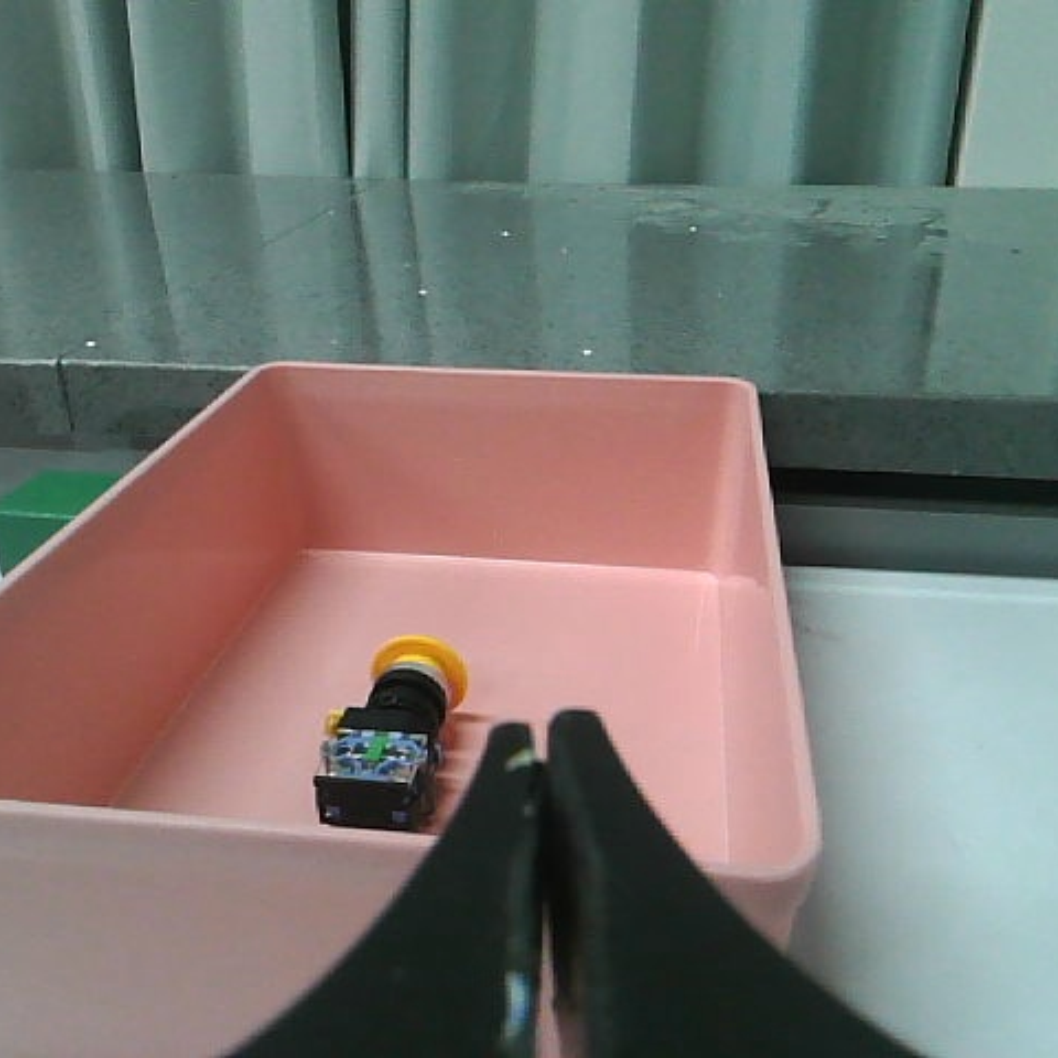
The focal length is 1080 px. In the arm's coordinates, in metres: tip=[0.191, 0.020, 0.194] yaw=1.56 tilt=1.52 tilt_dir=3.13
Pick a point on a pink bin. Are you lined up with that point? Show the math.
Pink bin: pixel (93, 865)
Going straight down, the gripper lands: below the picture
Gap right in the picture ≈ -0.101 m
Gap up in the picture ≈ 0.099 m
Picture right, in the arm's axes = (cos(yaw), sin(yaw)) = (cos(1.56), sin(1.56)) = (0.011, 1.000)
Picture up, in the arm's axes = (-sin(yaw), cos(yaw)) = (-1.000, 0.011)
Move = gap right × picture right + gap up × picture up = -0.101 × (0.011, 1.000) + 0.099 × (-1.000, 0.011) = (-0.100, -0.100) m
Target = tip + move = (0.191, 0.020) + (-0.100, -0.100) = (0.091, -0.080) m
Distance to move = √((-0.100)² + (-0.100)²) = 0.141 m
Lined up (within 0.02 m)? 0.141 ≥ 0.02, so no
